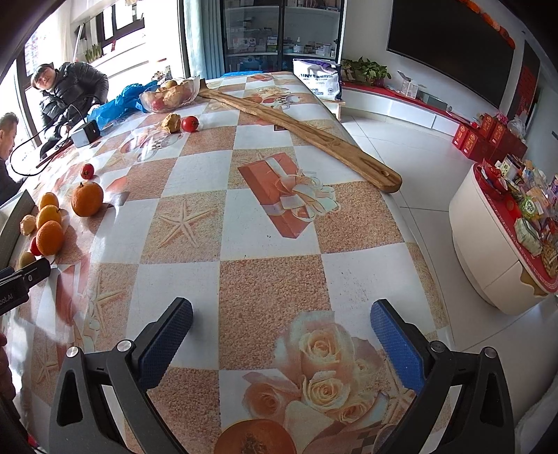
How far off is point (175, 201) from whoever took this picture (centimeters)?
16.3 cm, roughly.
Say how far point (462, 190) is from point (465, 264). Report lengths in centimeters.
That's roughly 35.6 cm.
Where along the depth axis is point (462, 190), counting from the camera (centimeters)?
Roughly 75.2 cm.
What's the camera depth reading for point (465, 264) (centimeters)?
The camera is 70.3 cm from point (465, 264).
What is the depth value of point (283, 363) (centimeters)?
Its depth is about 9.6 cm.
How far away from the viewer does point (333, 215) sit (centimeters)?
15.5 cm from the camera.
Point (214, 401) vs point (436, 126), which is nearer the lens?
Closer: point (214, 401)
